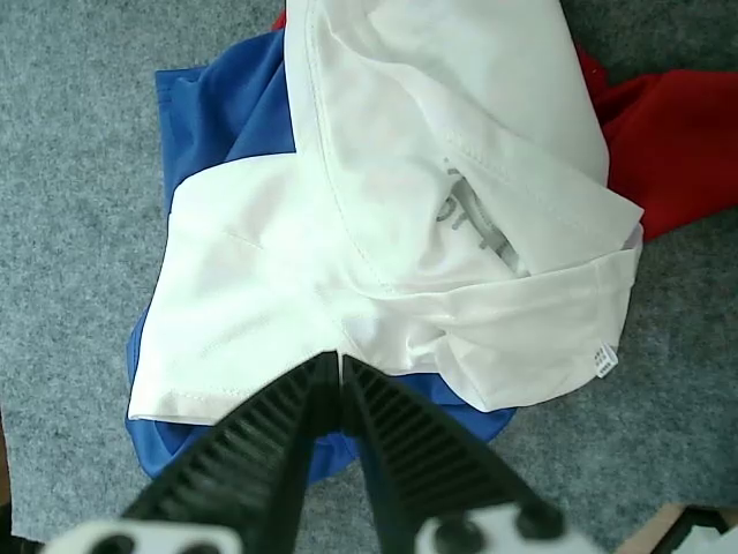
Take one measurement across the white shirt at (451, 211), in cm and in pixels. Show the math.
Actual span ≈ 20.9 cm
Edge pixels: (172, 211), (640, 211)
Apparent span = 640 − 172 = 468 px
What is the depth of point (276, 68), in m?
0.248
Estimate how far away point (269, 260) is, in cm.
24.6
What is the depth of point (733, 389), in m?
0.232
